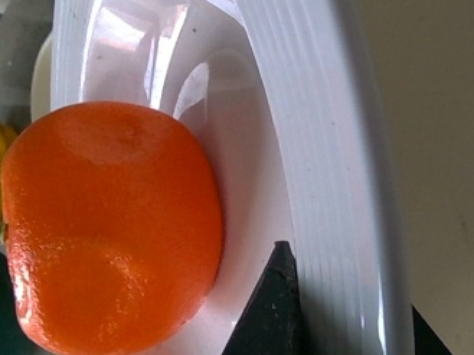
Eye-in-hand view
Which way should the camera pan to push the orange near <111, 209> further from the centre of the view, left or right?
right
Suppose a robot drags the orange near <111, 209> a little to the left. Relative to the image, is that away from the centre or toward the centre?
away from the centre
